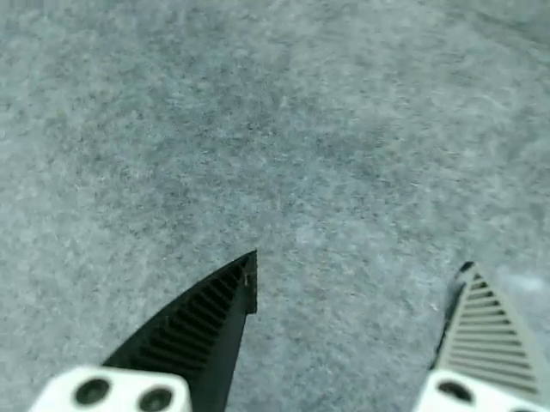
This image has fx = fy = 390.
Measured from the camera, point (136, 299) is 7.4in away.
Measured from the camera, point (445, 86) is 6.3in away.
Measured from the camera, point (497, 92) is 6.1in away.
Measured from the camera, point (360, 316) is 6.5in away.
